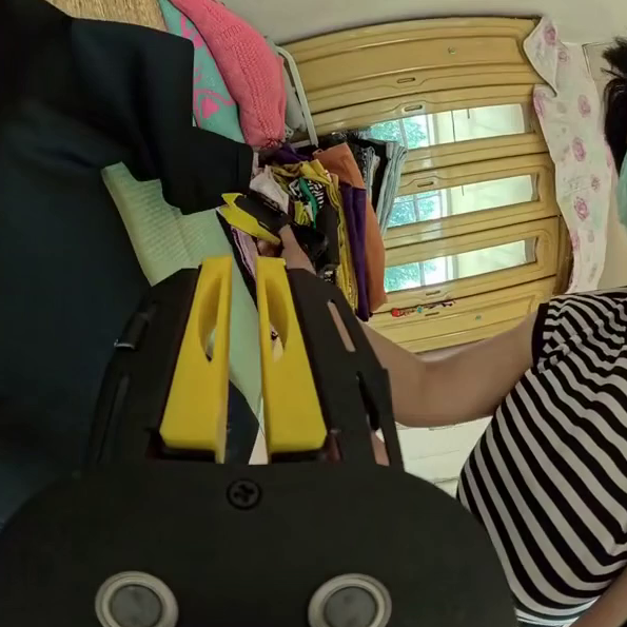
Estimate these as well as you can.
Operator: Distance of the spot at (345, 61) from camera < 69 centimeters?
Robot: no
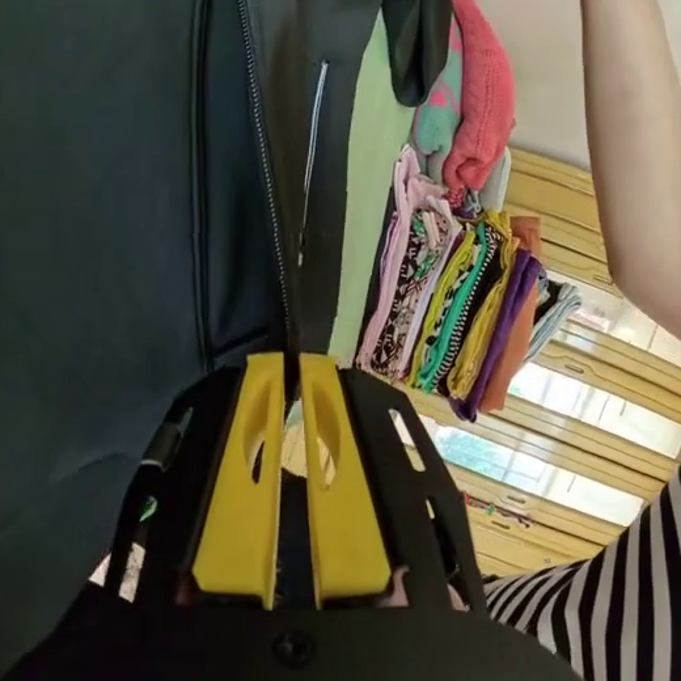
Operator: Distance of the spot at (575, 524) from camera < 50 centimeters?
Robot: no
